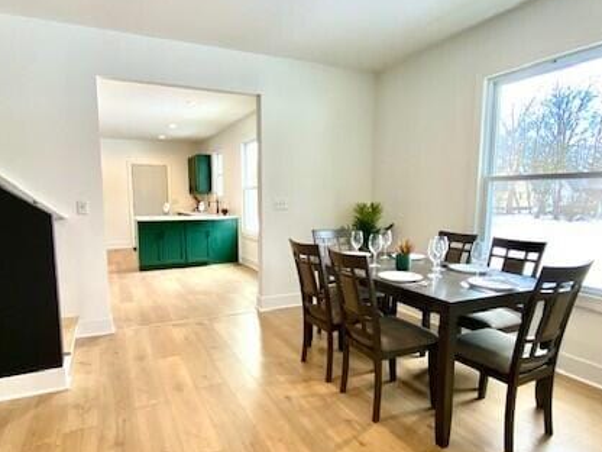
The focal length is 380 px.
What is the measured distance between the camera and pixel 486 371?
1920 mm

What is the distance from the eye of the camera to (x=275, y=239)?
4243mm

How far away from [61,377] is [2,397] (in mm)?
313

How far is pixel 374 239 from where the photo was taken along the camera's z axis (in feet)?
9.25

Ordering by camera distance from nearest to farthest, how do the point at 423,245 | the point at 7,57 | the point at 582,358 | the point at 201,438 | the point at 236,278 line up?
the point at 201,438 → the point at 582,358 → the point at 7,57 → the point at 423,245 → the point at 236,278

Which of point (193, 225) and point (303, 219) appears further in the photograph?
point (193, 225)

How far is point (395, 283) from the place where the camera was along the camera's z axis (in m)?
2.21

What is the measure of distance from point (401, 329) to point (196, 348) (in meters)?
1.75

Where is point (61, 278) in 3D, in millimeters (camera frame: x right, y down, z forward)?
(-2056, 454, 3358)

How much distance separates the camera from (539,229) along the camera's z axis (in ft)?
9.61

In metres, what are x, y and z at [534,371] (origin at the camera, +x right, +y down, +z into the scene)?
(1.18, 0.73, 1.90)

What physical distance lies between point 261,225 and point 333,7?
216 cm

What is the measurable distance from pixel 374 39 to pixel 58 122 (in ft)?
9.39

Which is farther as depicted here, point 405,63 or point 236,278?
point 236,278

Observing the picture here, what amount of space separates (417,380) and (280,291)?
1.97 meters

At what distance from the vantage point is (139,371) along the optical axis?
110 inches

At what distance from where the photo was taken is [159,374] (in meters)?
2.74

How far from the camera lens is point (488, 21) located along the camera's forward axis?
317 centimetres

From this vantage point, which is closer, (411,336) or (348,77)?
(411,336)

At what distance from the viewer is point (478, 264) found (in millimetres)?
2856

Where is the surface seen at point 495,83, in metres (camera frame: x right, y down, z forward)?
(1.66, -1.22, 3.23)

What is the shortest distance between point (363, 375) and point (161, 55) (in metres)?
3.25

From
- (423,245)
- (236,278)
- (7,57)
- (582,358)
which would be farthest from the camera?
(236,278)
